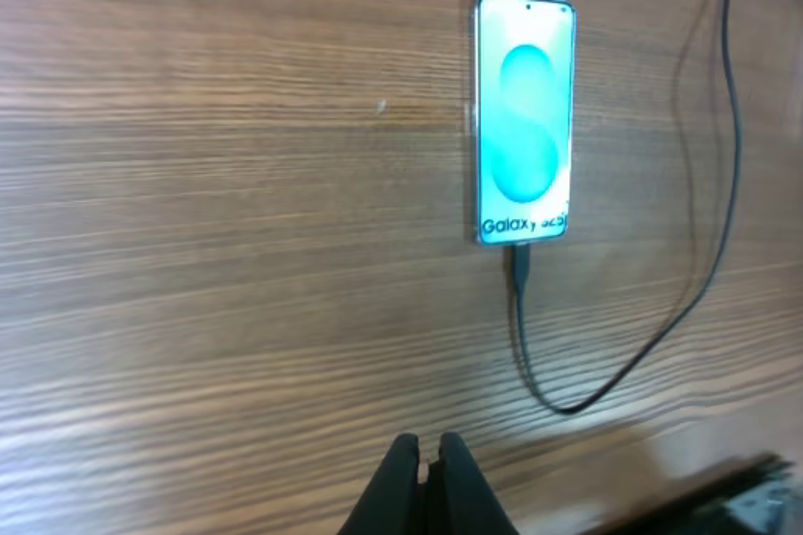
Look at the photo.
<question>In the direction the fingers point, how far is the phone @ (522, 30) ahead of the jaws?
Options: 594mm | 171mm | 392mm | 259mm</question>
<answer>259mm</answer>
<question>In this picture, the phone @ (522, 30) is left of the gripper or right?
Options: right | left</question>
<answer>right</answer>
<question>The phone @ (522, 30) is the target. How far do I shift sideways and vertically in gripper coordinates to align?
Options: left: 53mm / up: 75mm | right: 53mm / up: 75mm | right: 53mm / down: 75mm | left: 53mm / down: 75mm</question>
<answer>right: 53mm / up: 75mm</answer>
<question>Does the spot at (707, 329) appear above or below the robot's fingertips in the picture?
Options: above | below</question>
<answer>above</answer>
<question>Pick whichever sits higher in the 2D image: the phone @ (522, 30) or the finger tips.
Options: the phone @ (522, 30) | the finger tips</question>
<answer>the phone @ (522, 30)</answer>
